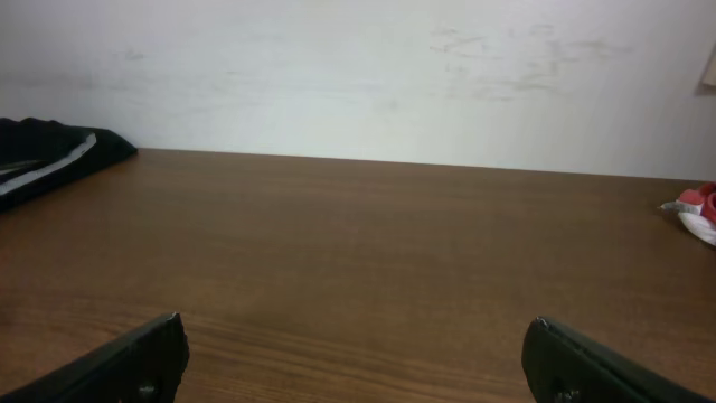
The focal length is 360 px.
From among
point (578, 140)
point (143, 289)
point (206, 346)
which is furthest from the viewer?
point (578, 140)

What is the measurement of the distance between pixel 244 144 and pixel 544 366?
0.66 m

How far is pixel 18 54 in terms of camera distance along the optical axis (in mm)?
677

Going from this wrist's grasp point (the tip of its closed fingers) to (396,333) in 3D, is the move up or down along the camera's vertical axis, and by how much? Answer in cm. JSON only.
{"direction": "down", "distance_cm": 7.9}

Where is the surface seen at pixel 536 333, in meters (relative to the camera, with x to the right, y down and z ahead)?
(0.045, 0.033, 0.090)

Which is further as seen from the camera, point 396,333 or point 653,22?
point 653,22

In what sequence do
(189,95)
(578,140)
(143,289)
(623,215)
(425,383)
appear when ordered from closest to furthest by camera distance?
(425,383) → (143,289) → (623,215) → (578,140) → (189,95)

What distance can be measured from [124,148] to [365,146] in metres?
0.46

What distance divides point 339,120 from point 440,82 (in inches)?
6.85

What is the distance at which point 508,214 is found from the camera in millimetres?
472

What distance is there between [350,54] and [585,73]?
342mm

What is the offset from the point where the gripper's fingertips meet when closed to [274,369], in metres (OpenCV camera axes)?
(-0.062, 0.097, 0.187)

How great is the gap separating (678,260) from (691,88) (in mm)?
274

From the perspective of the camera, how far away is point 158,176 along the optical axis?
604 millimetres

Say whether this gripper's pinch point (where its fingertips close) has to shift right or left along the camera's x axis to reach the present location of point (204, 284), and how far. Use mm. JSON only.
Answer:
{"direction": "left", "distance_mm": 153}

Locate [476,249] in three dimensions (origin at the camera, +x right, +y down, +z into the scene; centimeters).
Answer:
(13.7, 5.5, 40.9)

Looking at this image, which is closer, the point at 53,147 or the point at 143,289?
the point at 143,289

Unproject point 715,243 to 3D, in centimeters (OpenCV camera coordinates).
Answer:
(39.9, 4.8, 39.8)

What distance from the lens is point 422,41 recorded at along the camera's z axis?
1.757 feet

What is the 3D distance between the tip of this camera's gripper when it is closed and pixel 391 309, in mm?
249

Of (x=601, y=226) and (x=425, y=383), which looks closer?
(x=425, y=383)

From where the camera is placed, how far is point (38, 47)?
663mm

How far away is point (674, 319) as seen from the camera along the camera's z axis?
314mm

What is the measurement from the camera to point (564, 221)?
45.3 centimetres

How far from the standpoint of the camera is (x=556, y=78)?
1.716ft

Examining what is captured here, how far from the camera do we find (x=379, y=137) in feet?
2.02

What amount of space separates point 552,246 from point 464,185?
6.58 inches
